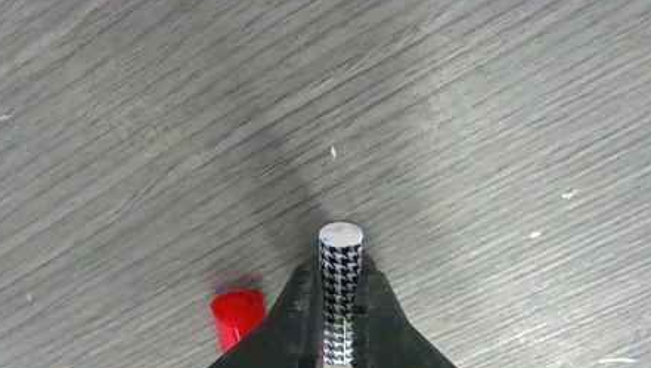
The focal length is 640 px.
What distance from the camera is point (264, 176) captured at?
0.446 ft

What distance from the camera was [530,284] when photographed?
0.500 feet

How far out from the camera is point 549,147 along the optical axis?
134mm

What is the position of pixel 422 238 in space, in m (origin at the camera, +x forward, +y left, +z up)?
(0.145, -0.022, -0.013)

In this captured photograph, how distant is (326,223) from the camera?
14.2 centimetres

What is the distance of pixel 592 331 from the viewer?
0.161 m

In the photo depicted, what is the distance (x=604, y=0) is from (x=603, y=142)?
3.0 cm

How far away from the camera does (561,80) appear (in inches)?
4.98

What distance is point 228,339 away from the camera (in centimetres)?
14.7

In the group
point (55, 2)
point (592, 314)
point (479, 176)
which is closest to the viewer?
point (55, 2)

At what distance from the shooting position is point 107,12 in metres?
0.118

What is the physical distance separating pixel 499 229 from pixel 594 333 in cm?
4.4

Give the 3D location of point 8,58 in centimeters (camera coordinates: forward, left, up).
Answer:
(12.2, 6.0, 2.4)

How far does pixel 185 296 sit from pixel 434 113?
72mm

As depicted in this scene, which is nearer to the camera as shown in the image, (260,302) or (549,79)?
(549,79)

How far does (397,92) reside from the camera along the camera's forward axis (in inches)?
5.00

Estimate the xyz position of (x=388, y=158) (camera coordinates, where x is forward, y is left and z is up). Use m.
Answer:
(0.135, -0.014, 0.005)

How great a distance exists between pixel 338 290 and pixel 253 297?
0.107 ft

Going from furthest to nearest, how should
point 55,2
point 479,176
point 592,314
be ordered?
point 592,314, point 479,176, point 55,2

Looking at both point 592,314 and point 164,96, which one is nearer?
point 164,96

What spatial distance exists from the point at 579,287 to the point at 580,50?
2.39 inches

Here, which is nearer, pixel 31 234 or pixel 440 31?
pixel 440 31
